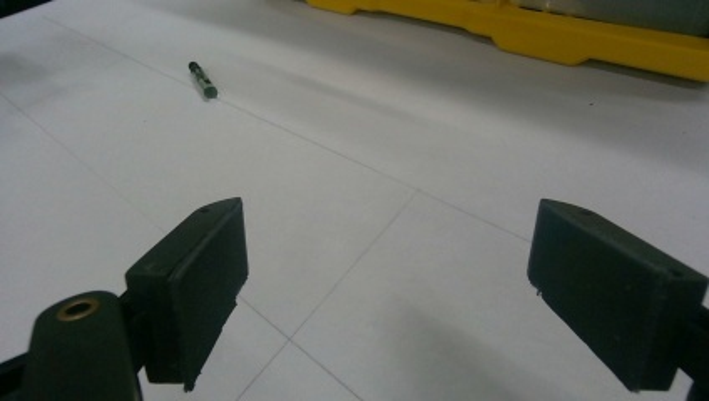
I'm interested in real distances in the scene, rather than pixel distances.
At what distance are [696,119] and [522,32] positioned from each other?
0.111m

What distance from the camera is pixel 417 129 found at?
0.715 ft

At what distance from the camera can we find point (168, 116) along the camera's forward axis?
0.844 feet

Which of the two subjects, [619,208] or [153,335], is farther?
[619,208]

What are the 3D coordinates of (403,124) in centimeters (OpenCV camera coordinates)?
(3.1, -4.6, 22.2)

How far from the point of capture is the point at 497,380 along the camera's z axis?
12.7cm

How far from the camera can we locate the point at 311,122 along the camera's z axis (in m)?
0.234

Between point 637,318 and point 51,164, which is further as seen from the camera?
point 51,164

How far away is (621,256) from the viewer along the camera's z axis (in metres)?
0.070

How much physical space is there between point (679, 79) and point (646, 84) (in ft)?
0.065

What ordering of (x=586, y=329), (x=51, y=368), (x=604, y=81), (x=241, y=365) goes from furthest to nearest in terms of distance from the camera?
(x=604, y=81), (x=241, y=365), (x=586, y=329), (x=51, y=368)

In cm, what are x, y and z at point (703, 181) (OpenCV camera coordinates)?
(16.5, -0.9, 17.1)

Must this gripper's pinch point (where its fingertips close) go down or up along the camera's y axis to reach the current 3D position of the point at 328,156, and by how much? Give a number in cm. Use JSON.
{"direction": "up", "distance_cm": 3.2}

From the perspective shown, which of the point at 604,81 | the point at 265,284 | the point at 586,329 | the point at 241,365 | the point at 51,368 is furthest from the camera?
the point at 604,81

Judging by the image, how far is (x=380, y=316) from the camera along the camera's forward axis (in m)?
0.147

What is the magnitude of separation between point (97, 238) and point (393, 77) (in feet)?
0.676

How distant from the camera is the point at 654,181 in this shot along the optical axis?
174mm

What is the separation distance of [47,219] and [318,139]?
0.159 meters

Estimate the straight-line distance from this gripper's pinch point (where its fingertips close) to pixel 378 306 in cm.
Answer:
5.3

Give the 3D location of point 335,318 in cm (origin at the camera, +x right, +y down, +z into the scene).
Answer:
(-0.8, 4.8, 14.8)

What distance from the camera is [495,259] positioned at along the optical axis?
0.515 ft

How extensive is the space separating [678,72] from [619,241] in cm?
20.7

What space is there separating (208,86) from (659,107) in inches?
11.35

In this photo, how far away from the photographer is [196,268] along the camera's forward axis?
70 millimetres

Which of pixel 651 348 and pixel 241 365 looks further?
pixel 241 365

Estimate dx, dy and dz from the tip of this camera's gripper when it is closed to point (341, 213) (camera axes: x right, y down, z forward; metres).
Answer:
(-0.015, 0.000, 0.071)

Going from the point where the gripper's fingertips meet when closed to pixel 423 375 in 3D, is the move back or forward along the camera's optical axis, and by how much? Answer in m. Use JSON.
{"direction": "forward", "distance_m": 0.018}
